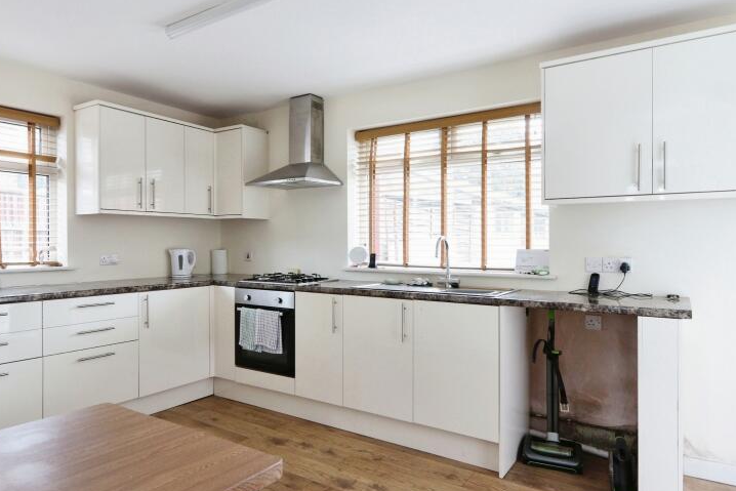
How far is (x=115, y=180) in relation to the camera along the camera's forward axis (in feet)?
12.2

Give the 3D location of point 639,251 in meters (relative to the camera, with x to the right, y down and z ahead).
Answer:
(1.57, 0.04, 3.06)

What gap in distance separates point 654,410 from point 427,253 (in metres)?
1.88

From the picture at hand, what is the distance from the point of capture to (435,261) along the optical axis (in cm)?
392

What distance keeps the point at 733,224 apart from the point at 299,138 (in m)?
2.97

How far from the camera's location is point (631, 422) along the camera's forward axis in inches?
122

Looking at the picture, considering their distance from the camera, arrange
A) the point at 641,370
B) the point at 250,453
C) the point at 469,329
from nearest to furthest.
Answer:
1. the point at 250,453
2. the point at 641,370
3. the point at 469,329

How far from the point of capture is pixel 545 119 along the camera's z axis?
9.78 feet

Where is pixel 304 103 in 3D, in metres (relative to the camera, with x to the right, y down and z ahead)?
(-0.52, -1.16, 4.18)

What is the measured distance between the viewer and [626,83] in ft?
9.09

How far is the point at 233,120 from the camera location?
493cm

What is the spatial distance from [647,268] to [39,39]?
3.85 metres

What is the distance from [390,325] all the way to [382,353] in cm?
19

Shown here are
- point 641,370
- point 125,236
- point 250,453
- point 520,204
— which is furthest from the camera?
point 125,236

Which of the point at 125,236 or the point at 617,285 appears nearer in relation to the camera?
the point at 617,285

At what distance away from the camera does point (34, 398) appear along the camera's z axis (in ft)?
9.76

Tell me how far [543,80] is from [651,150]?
693 mm

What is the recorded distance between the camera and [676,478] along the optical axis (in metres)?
2.38

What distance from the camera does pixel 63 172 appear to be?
12.2ft

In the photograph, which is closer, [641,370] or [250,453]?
[250,453]

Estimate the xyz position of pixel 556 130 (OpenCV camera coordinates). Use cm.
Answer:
(106, -65, 295)

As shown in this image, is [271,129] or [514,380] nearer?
[514,380]

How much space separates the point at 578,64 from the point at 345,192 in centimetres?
197
